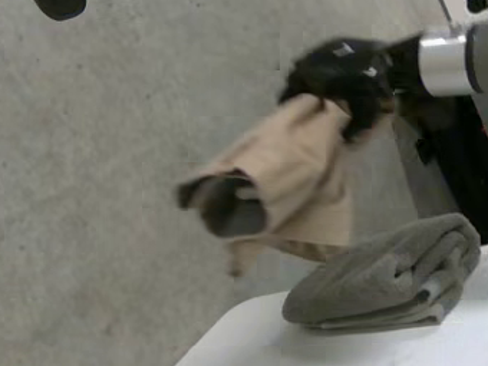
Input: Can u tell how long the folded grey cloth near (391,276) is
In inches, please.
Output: 9.5
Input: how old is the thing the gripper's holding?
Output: Can't tell its age from a photo.
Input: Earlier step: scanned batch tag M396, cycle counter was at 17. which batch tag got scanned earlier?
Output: The batch tag scanned was M396.
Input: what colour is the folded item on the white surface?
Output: dark grey
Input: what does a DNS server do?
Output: It translates domain names into IP addresses.
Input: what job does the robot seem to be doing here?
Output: handling laundry, maybe folding it
